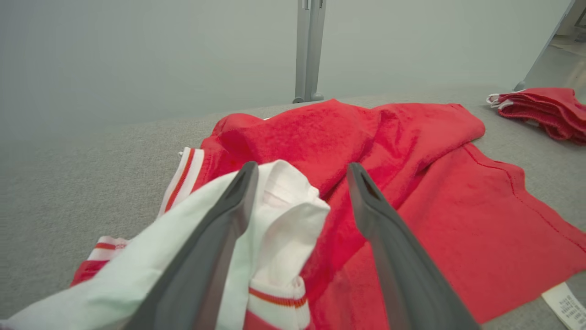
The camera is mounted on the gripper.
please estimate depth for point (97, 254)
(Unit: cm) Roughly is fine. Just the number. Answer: 14
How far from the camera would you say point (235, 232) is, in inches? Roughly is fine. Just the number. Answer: 3
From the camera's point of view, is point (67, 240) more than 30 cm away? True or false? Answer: False.
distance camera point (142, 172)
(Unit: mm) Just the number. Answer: 218
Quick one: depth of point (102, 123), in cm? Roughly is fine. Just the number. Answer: 54
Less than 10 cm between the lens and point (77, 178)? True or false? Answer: False.
